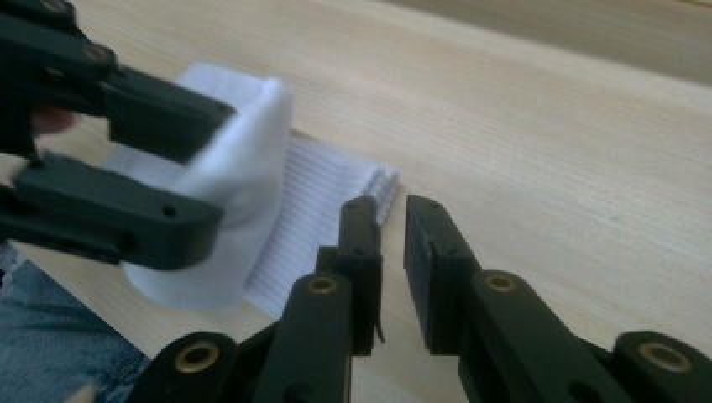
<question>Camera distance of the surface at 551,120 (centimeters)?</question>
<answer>14.1 cm</answer>
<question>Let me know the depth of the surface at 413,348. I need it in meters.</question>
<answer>0.139 m</answer>
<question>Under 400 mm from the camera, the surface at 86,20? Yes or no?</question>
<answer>yes</answer>
